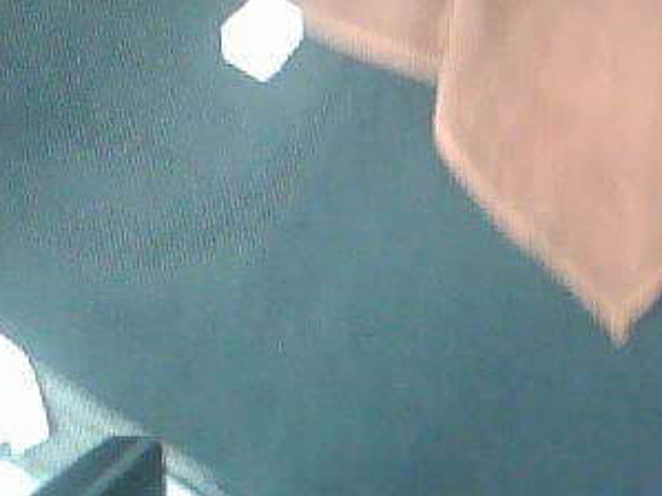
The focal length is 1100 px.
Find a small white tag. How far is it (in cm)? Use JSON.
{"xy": [264, 32], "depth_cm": 49.7}
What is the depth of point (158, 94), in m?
0.502
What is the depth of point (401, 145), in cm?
47.3
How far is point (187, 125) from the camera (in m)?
0.496
